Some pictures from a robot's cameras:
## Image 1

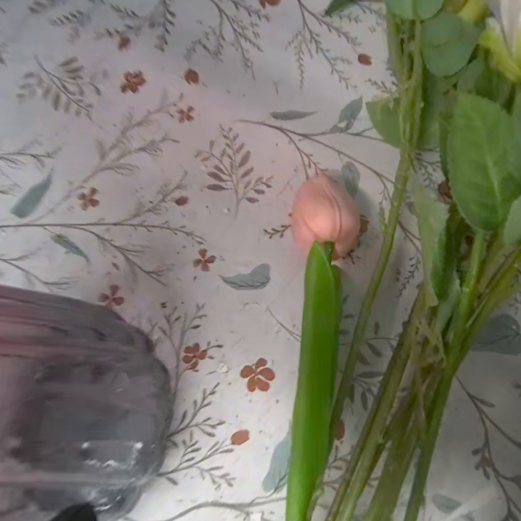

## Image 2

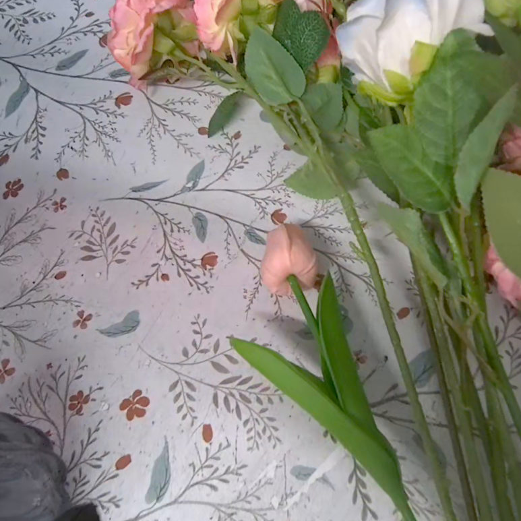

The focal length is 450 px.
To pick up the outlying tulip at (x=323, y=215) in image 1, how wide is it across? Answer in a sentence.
To fit around the outlying tulip at (x=323, y=215) in image 1, the fingers should spread 3.7 cm.
